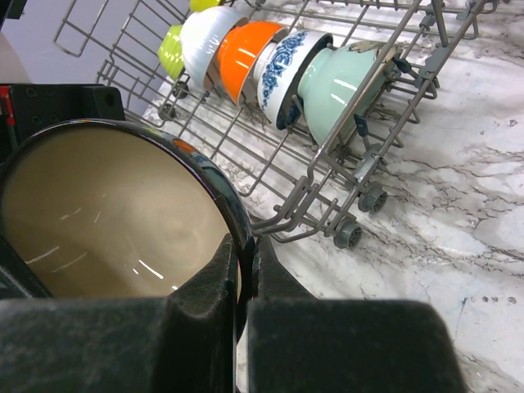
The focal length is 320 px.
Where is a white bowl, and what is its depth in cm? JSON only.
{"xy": [290, 57], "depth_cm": 32.2}
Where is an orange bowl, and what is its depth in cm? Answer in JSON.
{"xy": [241, 48], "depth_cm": 38.5}
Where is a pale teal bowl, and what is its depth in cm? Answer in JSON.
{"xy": [332, 78], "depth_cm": 27.7}
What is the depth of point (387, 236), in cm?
34.5
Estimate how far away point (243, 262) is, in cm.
10.5
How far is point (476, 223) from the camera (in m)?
0.300
